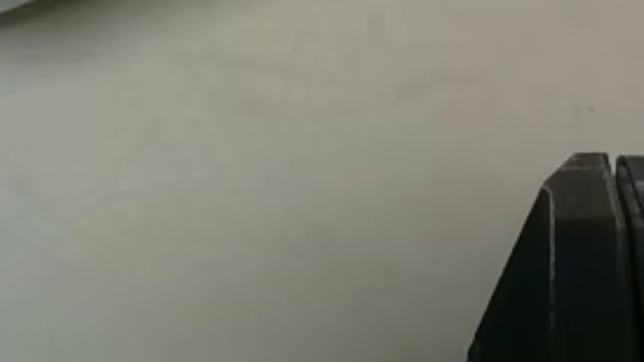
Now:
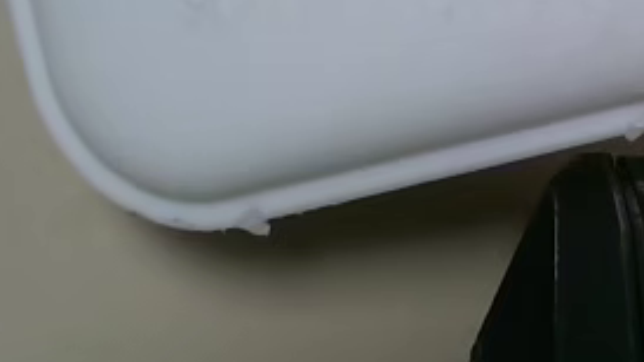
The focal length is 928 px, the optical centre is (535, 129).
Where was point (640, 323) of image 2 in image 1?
on the gripper
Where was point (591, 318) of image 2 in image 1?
on the gripper
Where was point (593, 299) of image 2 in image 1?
on the gripper
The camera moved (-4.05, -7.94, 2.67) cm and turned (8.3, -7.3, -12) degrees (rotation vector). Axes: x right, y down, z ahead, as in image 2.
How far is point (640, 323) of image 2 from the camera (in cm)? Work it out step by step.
Match in image 1: it moves with the camera, so can't triangulate
Depth ~ 8.9 cm
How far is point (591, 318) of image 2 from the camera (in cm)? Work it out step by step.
Match in image 1: it moves with the camera, so can't triangulate
Depth ~ 8.9 cm
